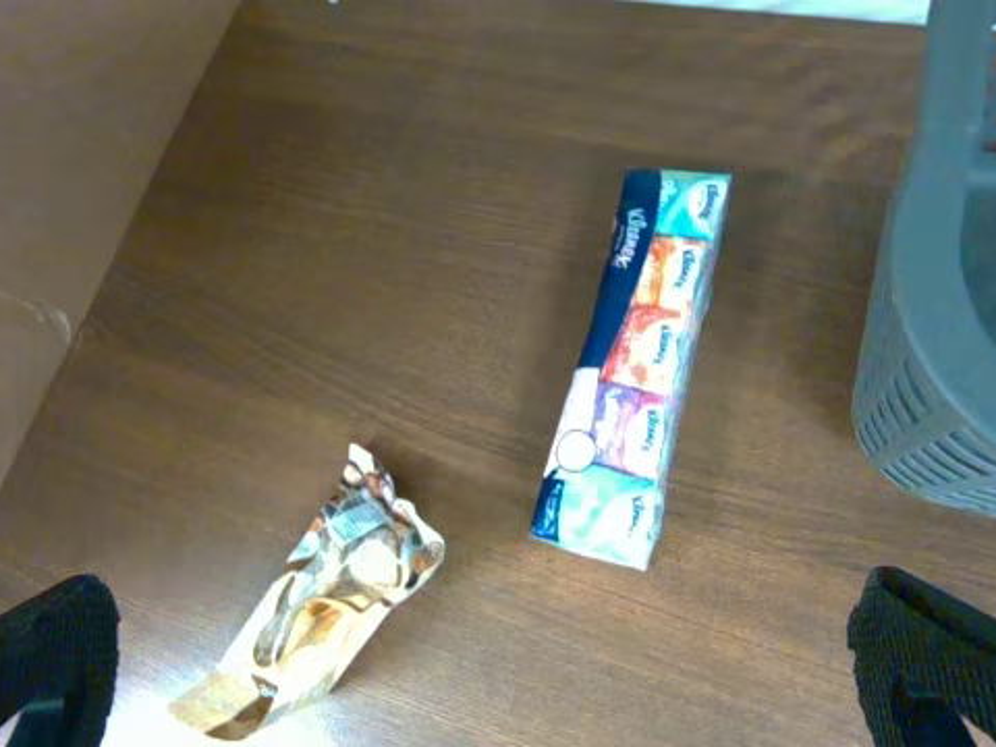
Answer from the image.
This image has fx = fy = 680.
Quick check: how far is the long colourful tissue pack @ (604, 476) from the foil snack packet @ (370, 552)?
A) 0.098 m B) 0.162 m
B
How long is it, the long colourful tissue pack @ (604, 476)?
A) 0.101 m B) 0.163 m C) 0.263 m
C
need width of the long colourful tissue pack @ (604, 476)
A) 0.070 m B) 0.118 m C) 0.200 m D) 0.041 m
A
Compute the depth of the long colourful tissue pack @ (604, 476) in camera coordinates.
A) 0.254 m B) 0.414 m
B
